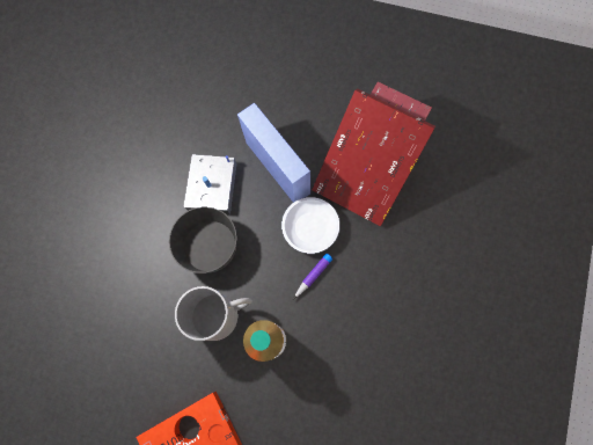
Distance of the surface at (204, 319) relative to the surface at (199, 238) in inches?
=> 6 in.
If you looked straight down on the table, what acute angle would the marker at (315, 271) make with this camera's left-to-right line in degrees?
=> 50°.
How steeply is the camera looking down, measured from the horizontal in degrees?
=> 75°.
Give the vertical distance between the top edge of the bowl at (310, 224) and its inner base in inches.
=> 1 in.
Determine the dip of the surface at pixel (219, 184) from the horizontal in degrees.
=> 0°.
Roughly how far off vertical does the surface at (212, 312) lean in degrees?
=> 90°.
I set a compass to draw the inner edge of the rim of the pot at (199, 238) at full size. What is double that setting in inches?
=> 5 in.
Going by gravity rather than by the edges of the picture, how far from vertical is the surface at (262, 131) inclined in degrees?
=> 89°.
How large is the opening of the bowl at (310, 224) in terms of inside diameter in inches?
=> 4 in.
